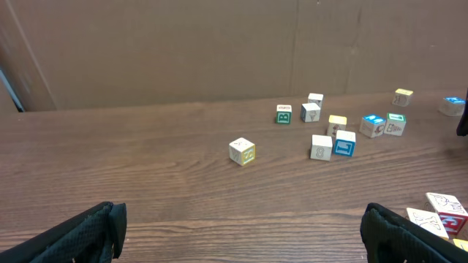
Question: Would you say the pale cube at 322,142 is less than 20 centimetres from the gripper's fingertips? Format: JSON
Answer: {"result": false}

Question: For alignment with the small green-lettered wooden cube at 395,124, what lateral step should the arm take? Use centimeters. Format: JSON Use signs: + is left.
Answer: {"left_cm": -29.4}

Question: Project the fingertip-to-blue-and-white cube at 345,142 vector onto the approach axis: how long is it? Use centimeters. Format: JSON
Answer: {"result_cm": 26.5}

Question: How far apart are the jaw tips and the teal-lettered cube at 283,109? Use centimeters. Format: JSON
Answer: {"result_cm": 41.3}

